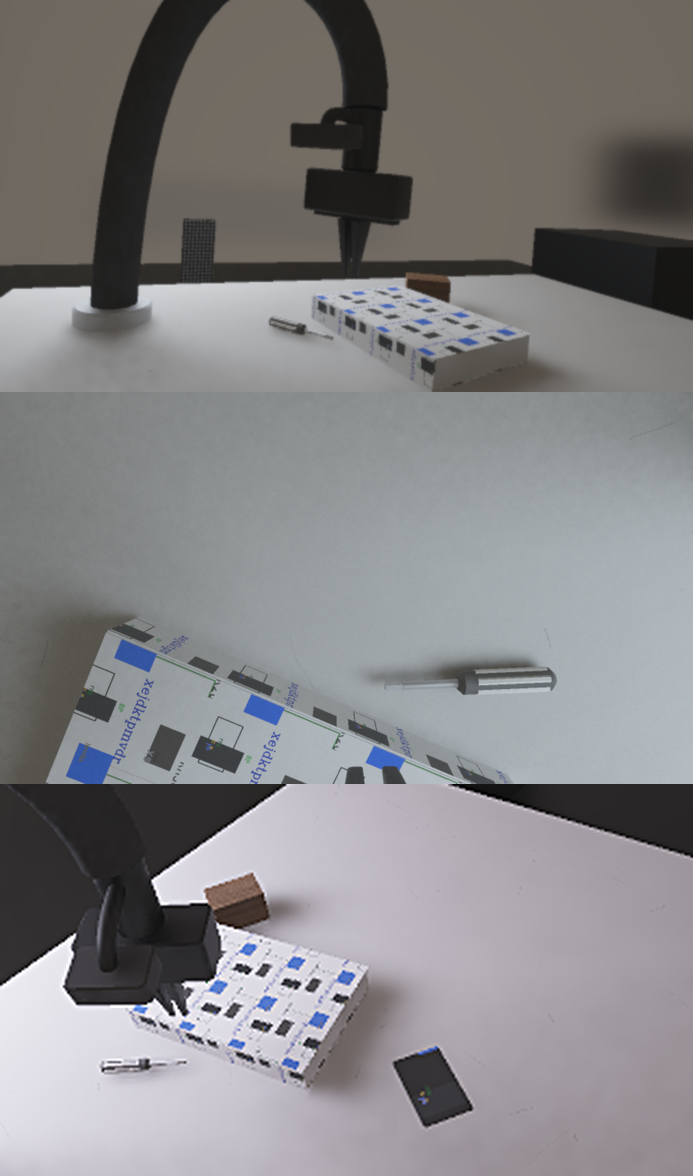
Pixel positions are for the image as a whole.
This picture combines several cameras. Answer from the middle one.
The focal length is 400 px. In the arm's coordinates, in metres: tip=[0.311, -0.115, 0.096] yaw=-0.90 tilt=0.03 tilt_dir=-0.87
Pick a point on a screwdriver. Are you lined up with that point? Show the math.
Screwdriver: at (488, 681)
Spot straight below the gripper: (358, 687)
Error right in the image ~ 0.071 m
Error up in the image ~ 0.007 m
Image right, in the arm's axes = (cos(yaw), sin(yaw)) = (cos(-0.90), sin(-0.90)) = (0.622, -0.783)
Image up, in the arm's axes = (-sin(yaw), cos(yaw)) = (0.783, 0.622)
Move = error right * image right + error up * image up = 0.071 * (0.622, -0.783) + 0.007 * (0.783, 0.622) = (0.050, -0.051) m
New position = tip + move = (0.311, -0.115) + (0.050, -0.051) = (0.361, -0.166) m
Length of the move = sqrt(0.050**2 + (-0.051)**2) = 0.071 m
Lined up (within 0.02 m)? 0.071 >= 0.02, so no
